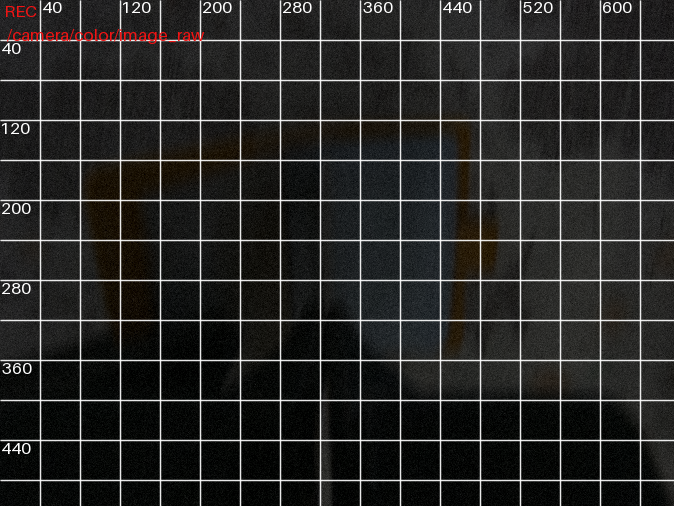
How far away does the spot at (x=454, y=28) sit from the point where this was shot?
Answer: It's about 0.193 meters away.
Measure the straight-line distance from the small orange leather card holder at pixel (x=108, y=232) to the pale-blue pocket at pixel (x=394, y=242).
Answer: Best guess: 0.102 meters.
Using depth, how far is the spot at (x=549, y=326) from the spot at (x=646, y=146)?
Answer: approx 0.087 meters
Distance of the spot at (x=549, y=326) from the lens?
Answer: 0.209 meters or so.
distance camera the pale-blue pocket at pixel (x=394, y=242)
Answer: About 0.176 meters from the camera.
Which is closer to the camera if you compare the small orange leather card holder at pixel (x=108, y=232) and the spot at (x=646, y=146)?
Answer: The small orange leather card holder at pixel (x=108, y=232) is in front.
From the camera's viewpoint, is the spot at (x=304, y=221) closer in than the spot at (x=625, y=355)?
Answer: Yes
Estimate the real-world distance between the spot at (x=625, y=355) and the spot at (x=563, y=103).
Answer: Best guess: 0.116 meters.
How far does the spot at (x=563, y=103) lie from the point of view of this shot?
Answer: Its depth is about 0.194 meters.
